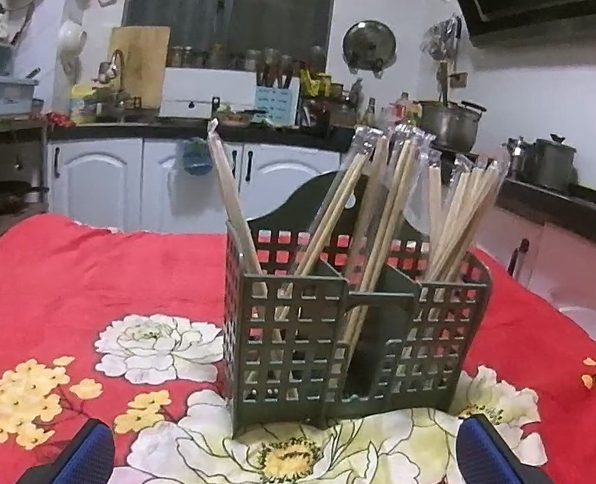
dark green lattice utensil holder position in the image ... 294,348
